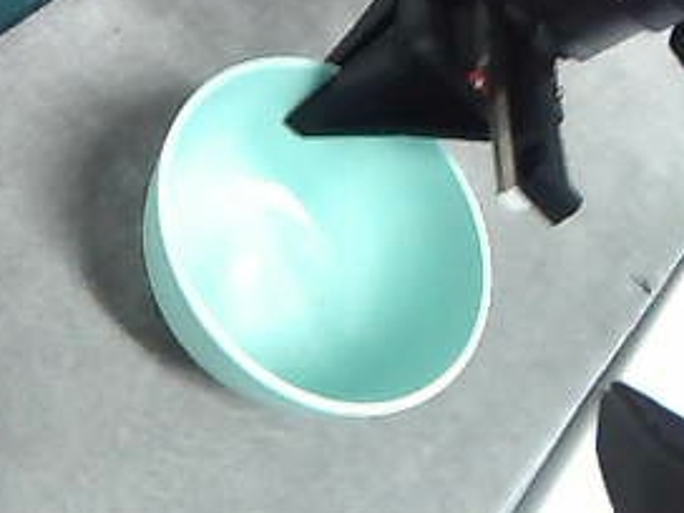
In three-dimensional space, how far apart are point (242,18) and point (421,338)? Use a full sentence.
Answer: The straight-line distance between point (242,18) and point (421,338) is 15.6 cm.
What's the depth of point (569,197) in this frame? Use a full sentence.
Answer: Point (569,197) has a depth from the camera of 34.8 cm.
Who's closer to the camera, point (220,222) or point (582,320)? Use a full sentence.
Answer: Between point (220,222) and point (582,320), the one more in the foreground is point (220,222).
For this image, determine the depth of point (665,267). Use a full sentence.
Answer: From where the picture was taken, point (665,267) is about 50.6 cm away.
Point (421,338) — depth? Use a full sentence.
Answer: From the viewpoint of this photo, point (421,338) is 39.3 cm away.
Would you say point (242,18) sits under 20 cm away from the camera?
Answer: no
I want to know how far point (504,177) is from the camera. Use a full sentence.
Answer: The camera sees point (504,177) at a depth of 34.5 cm.
